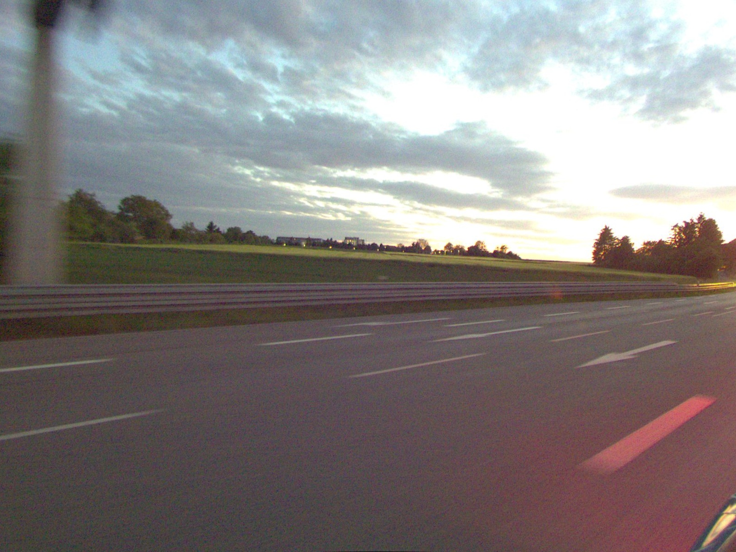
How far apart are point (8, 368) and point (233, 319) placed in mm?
7269

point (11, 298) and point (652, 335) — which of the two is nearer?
point (11, 298)

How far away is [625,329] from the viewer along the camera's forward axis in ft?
42.0

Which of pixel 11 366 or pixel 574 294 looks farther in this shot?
pixel 574 294

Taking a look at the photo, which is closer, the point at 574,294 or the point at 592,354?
the point at 592,354

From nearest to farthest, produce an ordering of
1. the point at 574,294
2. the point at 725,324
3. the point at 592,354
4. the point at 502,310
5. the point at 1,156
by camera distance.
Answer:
the point at 592,354 < the point at 1,156 < the point at 725,324 < the point at 502,310 < the point at 574,294

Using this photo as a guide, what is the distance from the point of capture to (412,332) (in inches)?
462

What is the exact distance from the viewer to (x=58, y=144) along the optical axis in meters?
11.6

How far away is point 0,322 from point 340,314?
9.62 meters

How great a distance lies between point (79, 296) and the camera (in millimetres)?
11376

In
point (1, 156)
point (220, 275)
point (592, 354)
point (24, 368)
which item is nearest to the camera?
point (24, 368)

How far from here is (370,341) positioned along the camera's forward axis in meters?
10.2

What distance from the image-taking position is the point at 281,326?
41.9 feet

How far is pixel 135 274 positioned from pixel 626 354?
22.0 m

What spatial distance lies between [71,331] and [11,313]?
1.24 meters

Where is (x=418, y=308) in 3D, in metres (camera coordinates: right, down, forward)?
(2.20, 1.36, 19.79)

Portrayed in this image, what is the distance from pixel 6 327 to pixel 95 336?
192 centimetres

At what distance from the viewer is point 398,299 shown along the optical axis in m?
18.5

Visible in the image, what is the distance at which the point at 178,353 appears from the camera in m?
8.39

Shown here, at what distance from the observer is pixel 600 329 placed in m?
12.7

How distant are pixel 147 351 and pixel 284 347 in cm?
251

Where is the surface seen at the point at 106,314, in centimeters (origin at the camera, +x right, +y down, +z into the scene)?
(-667, 96, 1183)

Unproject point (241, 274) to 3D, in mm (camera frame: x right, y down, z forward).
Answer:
(-7444, -91, 27068)
